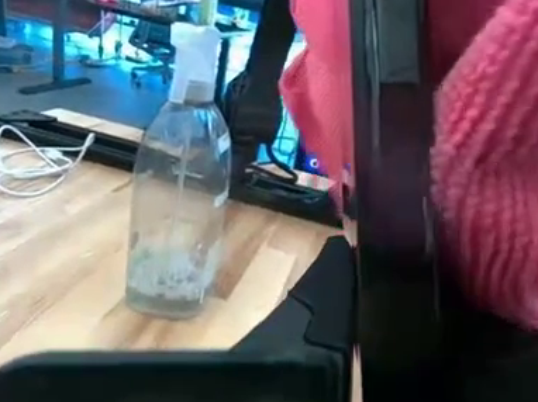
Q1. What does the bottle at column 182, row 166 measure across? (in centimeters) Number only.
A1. 7.7

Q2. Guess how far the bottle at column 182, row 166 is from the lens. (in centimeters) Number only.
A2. 36.8

